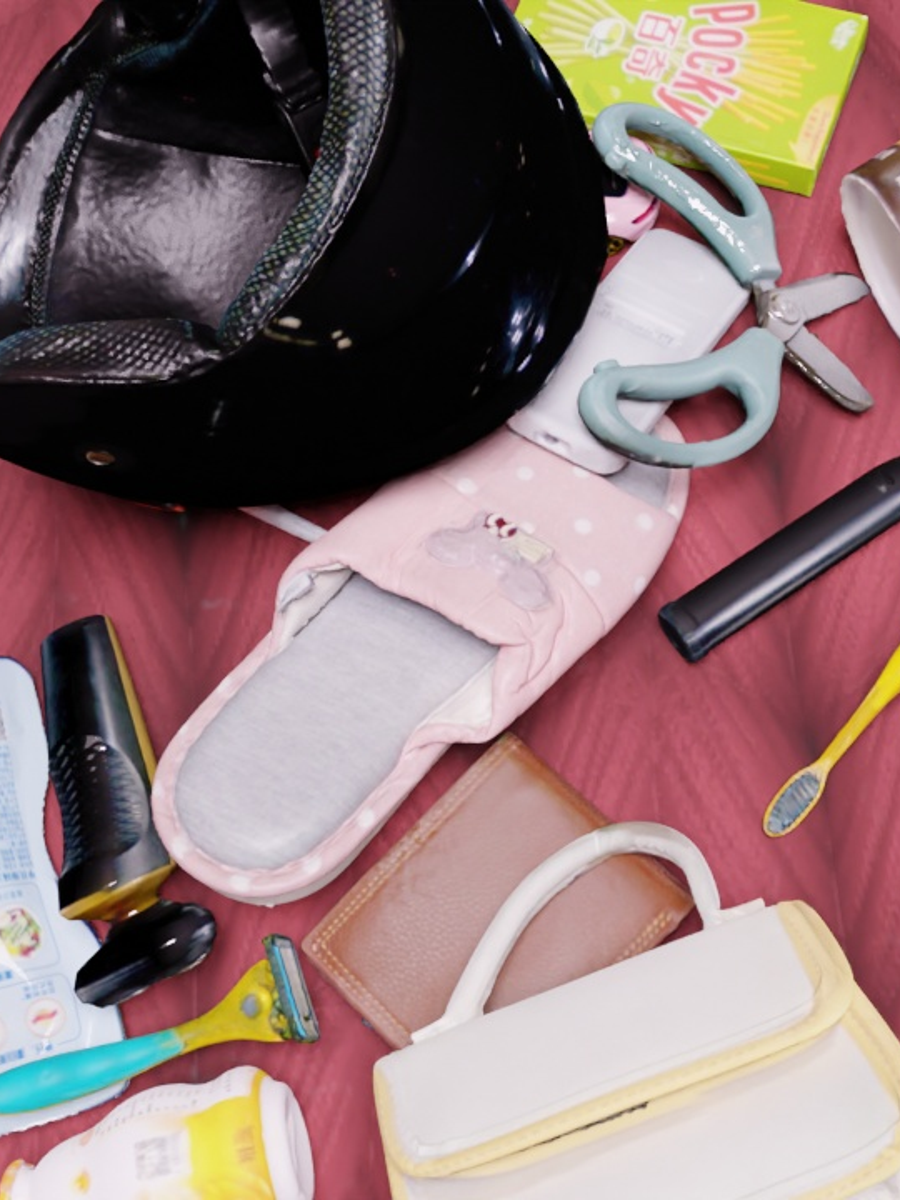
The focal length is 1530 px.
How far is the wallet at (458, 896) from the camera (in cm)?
58.7
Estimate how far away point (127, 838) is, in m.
0.583
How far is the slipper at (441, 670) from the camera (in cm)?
59.7
